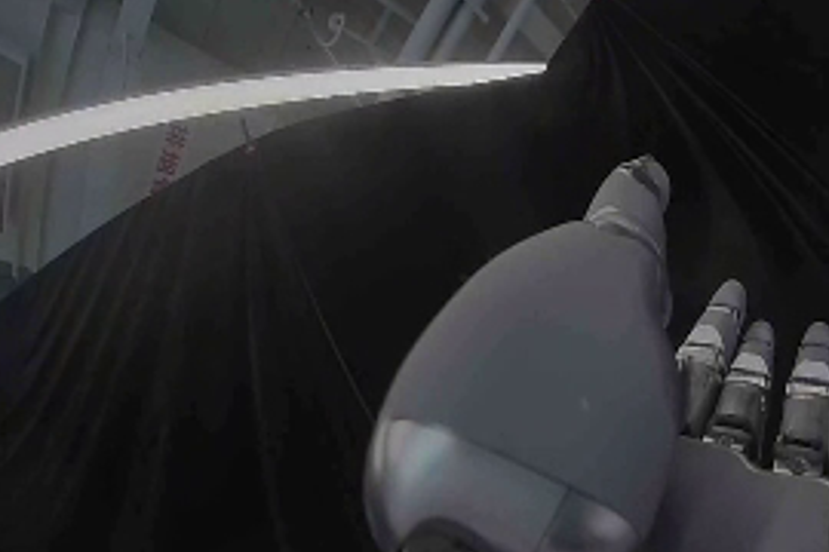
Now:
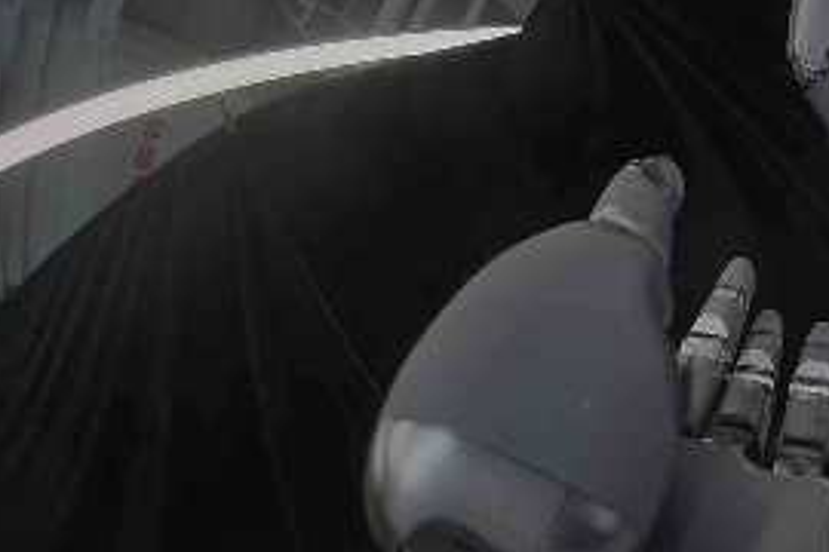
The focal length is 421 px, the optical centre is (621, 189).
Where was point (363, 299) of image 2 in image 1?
[371, 336]
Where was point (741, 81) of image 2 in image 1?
[765, 133]
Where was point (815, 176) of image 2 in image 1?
out of view
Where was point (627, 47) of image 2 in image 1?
[651, 94]
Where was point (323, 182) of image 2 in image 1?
[338, 213]
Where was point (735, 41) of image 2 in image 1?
[759, 92]
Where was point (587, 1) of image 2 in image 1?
[612, 45]
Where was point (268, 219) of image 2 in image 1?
[280, 246]
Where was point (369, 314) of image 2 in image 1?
[376, 353]
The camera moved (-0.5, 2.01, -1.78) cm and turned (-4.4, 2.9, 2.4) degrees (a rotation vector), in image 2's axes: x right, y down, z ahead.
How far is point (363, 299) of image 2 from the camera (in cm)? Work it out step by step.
Match in image 1: (371, 336)
Lens distortion: too large to triangulate
Estimated depth: about 61.9 cm
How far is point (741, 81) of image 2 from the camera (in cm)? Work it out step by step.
Match in image 1: (765, 133)
Lens distortion: too large to triangulate
Estimated depth: about 128.5 cm
